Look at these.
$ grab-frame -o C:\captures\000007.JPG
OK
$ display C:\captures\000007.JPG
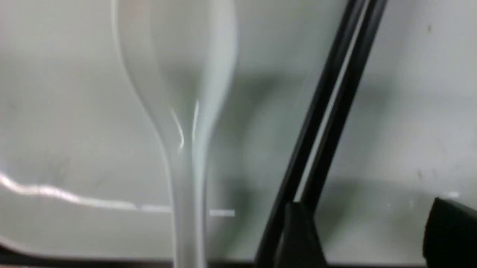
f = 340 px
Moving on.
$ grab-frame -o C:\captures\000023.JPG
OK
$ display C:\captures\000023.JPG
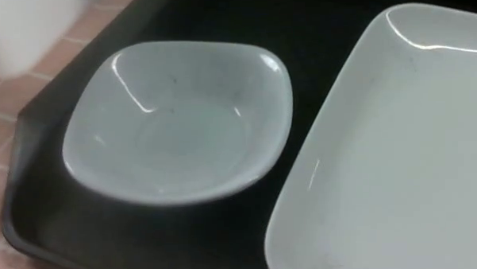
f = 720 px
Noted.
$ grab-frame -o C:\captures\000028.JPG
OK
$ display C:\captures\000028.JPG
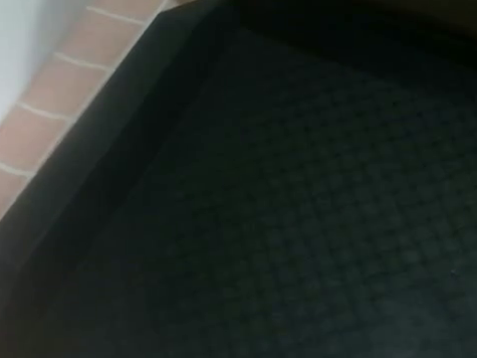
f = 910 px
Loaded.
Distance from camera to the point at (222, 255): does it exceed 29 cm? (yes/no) yes
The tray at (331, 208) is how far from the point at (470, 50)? 12.3 cm
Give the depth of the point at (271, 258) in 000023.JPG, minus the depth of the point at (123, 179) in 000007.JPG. 21.0 cm
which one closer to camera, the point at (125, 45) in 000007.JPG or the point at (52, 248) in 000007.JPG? the point at (125, 45) in 000007.JPG
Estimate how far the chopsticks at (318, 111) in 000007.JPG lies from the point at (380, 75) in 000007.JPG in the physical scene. 2.9 cm
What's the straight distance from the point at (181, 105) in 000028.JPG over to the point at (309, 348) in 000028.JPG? 15.6 cm
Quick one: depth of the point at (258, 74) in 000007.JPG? 14.2 cm
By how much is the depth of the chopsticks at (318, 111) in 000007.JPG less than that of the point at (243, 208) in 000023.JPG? 25.5 cm
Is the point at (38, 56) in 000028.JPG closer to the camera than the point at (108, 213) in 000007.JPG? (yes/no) no
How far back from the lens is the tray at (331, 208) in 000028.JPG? 47.0 cm
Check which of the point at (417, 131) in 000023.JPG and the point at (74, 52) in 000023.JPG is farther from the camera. the point at (74, 52) in 000023.JPG
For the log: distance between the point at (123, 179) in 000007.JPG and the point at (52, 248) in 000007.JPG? 5.4 cm
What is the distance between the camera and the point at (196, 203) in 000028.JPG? 48.1 cm
